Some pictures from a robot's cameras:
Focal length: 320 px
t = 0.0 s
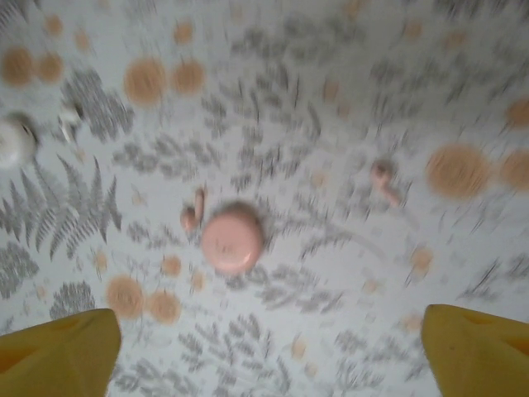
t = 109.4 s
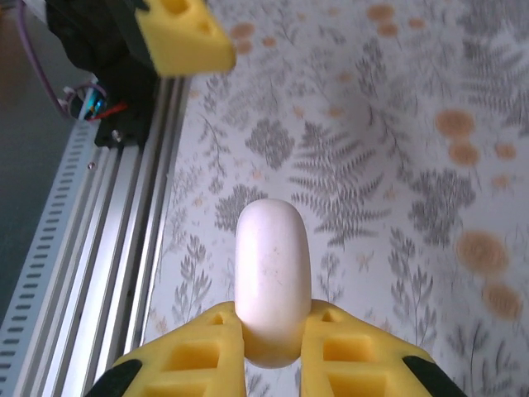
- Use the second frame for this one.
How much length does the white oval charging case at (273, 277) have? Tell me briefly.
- Around 4.5 centimeters, longest side.
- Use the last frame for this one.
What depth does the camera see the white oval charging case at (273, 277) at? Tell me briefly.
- Estimated at 7.9 centimeters.
